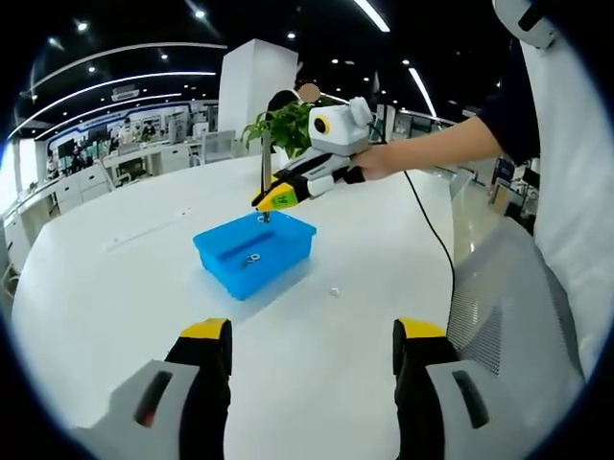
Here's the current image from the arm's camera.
Which is at less depth: pixel x=238, y=79 or pixel x=262, y=375?
Pixel x=262, y=375
Tell me the distance from the viewpoint to pixel x=150, y=243. [inches]
12.6 inches
Of pixel x=215, y=160 and pixel x=416, y=178, which is a longer way from the camera?
Pixel x=215, y=160
Range to pixel x=420, y=279 in inches?
12.2 inches
Please tell me the depth of pixel x=329, y=272 as seen from the camera. [inches]
12.4 inches
